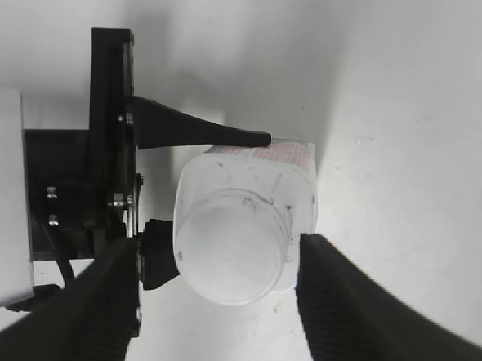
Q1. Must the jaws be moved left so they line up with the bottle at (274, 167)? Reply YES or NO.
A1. NO

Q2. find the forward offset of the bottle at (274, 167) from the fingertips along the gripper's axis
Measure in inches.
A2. 2.0 inches

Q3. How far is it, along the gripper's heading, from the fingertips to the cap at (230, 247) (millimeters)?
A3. 19 millimeters

